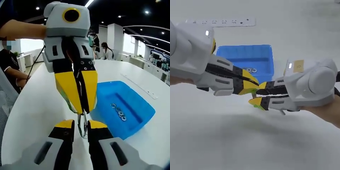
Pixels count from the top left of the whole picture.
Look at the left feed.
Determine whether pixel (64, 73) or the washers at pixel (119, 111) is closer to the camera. Pixel (64, 73)
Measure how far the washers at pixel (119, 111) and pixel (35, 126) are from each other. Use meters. 0.222 m
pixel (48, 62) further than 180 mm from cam No
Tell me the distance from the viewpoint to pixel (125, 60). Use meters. 2.877 m
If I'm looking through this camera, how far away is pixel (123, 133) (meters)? 0.096 m
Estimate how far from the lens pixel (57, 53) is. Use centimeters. 8.9 cm
